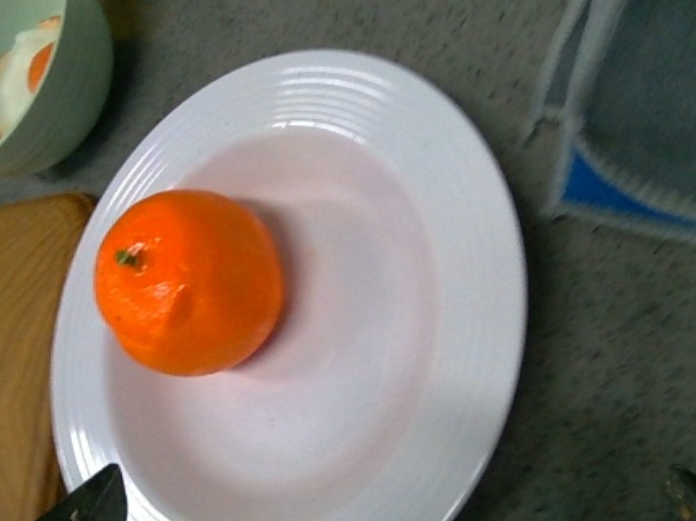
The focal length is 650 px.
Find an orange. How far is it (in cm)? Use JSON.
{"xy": [189, 282], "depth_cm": 23.0}
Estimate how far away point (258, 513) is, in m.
0.24
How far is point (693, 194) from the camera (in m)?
0.19
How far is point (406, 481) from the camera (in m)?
0.20
